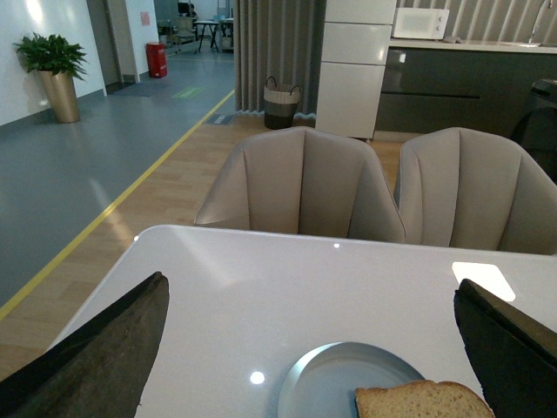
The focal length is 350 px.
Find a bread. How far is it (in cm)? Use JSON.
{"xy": [419, 398], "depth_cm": 39.6}
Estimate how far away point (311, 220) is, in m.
0.855
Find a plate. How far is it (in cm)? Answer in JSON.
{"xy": [318, 387], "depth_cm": 44.0}
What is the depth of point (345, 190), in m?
0.813
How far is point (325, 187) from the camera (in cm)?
82.2
